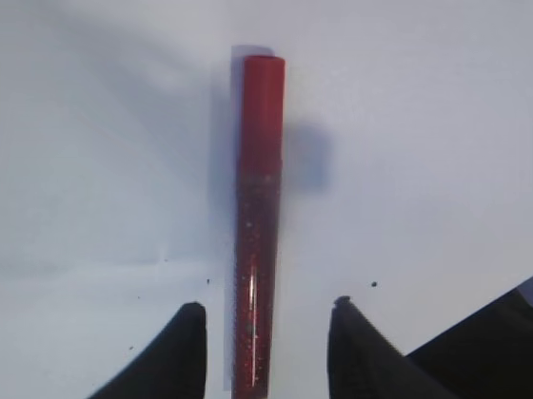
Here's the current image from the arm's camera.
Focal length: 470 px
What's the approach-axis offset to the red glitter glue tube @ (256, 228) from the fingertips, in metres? 0.031
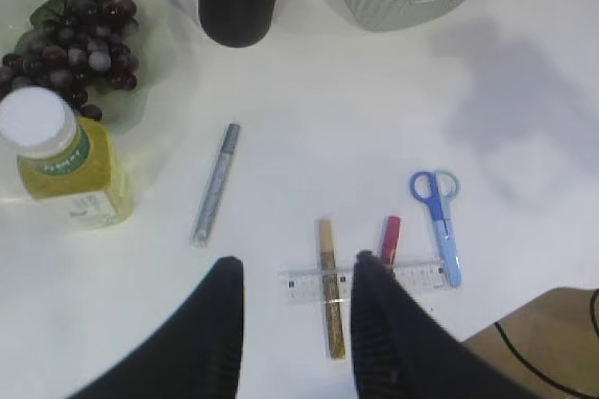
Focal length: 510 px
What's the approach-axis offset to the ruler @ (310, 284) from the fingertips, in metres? 0.311
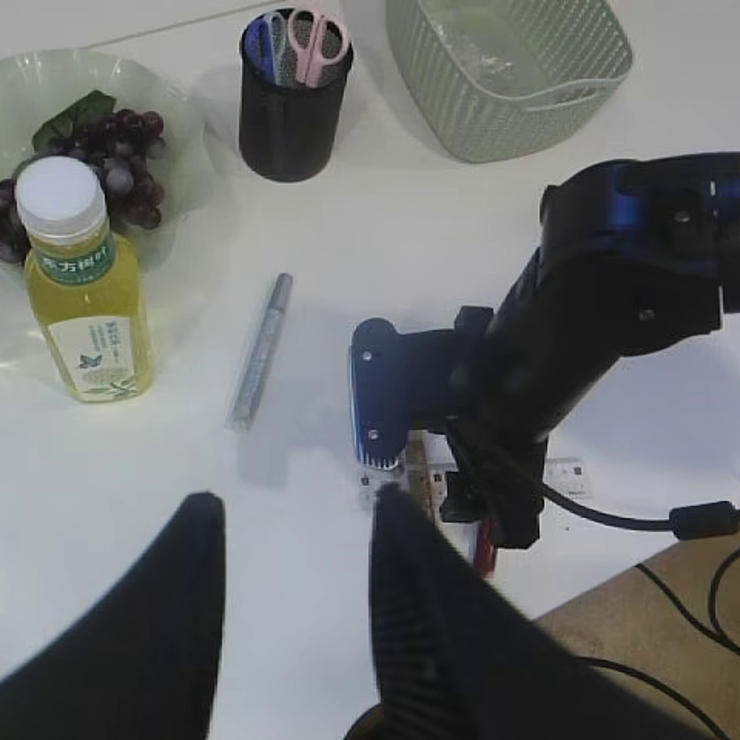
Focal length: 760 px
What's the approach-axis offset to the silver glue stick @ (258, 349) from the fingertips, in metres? 0.409
